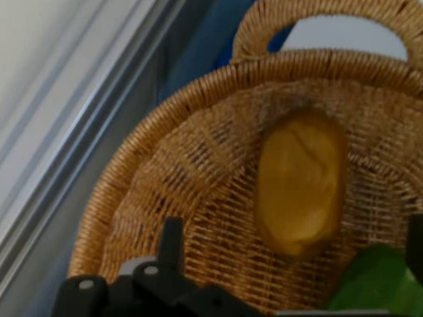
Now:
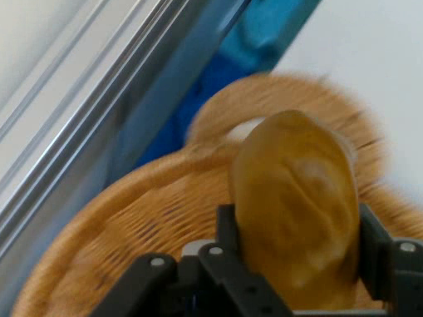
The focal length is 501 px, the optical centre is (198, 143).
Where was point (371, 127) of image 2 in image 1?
[420, 15]
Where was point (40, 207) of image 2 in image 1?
[98, 152]
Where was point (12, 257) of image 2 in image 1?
[77, 201]
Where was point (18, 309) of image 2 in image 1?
[84, 227]
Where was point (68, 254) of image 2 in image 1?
[125, 176]
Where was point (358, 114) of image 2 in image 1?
[405, 2]
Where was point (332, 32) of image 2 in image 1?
out of view
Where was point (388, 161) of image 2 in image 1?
out of view
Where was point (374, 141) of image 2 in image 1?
out of view
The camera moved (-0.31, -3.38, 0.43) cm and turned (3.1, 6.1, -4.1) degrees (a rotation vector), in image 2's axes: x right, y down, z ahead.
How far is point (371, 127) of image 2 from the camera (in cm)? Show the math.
Match in image 1: (420, 15)
Lens distortion: small
With the camera's turn undone = (420, 15) rotated by (-3.1, -6.1, 4.1) degrees = (364, 61)
Parallax in y = 61 - 127 = -66 px
Pixels from centre = 61 - 143 = -82 px
Depth = (focal length · move down - pixels from centre · move ahead) / parallax = (501 · (-3.38) - (-82) · 0.43) / (-66) = (-1693.38 - (-35.26)) / (-66) = -1658.12 / (-66) = 25.1 cm
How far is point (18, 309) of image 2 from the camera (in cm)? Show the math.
Match in image 1: (84, 227)
Lens distortion: small
With the camera's turn undone = (84, 227) rotated by (-3.1, -6.1, 4.1) degrees = (18, 248)
Parallax in y = 248 - 309 = -61 px
Pixels from centre = 248 - 143 = 105 px
Depth = (focal length · move down - pixels from centre · move ahead) / parallax = (501 · (-3.38) - 105 · 0.43) / (-61) = (-1693.38 - 45.15) / (-61) = -1738.53 / (-61) = 28.5 cm
